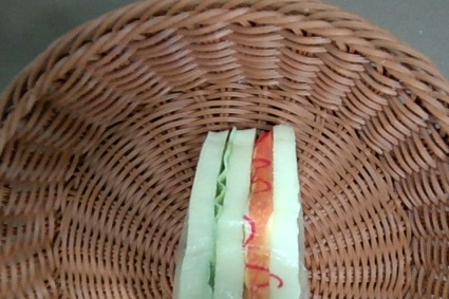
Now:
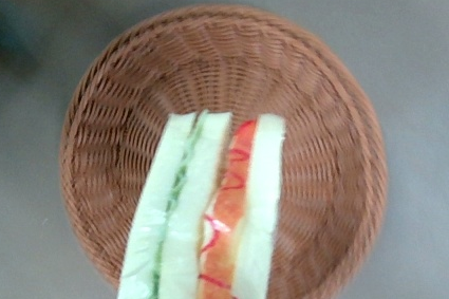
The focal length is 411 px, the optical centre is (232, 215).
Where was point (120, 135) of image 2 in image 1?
[64, 196]
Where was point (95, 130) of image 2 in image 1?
[19, 189]
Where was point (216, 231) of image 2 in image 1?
moved
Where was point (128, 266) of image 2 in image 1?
moved
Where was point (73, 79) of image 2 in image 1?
out of view
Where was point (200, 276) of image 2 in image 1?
moved
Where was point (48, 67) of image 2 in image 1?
out of view
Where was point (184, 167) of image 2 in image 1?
moved
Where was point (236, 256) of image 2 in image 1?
moved
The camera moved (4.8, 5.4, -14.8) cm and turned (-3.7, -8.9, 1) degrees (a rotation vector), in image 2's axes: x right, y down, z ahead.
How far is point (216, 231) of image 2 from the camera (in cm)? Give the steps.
In image 1: it moved, so can't triangulate
Depth by eye ≈ 14.0 cm
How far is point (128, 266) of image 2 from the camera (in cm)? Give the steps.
In image 1: it moved, so can't triangulate
Depth by eye ≈ 13.5 cm
